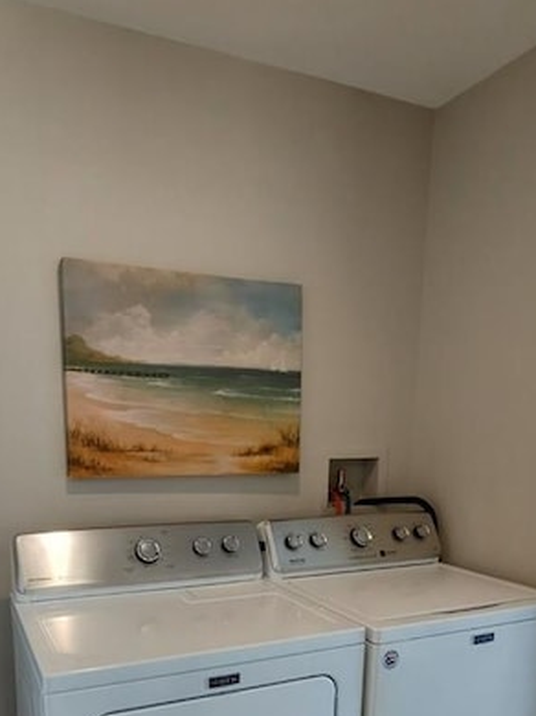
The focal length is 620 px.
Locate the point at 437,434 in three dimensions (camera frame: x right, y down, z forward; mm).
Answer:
(619, 309, 2328)

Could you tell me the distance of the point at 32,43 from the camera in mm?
1969

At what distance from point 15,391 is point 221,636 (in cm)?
97

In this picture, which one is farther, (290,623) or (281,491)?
(281,491)

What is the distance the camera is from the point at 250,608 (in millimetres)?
1544

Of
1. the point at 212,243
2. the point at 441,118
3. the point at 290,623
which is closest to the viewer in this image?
the point at 290,623

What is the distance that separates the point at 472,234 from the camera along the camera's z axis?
7.66ft

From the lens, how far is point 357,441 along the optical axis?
91.6 inches

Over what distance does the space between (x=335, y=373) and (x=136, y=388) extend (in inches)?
29.3

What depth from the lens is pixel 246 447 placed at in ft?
6.83

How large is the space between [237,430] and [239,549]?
0.41m

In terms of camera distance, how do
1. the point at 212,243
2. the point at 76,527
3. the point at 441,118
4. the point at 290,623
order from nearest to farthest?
the point at 290,623, the point at 76,527, the point at 212,243, the point at 441,118

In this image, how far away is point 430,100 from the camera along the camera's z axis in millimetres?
2521

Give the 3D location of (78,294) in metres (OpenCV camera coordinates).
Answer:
(-0.56, -0.16, 1.90)

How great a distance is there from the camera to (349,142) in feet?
7.91

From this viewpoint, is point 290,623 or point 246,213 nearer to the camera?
point 290,623

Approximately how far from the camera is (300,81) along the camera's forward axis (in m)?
2.33

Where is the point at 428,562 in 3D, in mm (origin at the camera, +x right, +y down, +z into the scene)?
(578, 747, 2152)

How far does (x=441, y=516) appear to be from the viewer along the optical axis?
2.26m

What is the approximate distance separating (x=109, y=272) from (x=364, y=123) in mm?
1068

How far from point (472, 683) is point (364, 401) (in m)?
1.11

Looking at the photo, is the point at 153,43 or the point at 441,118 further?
the point at 441,118

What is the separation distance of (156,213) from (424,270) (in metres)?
1.03
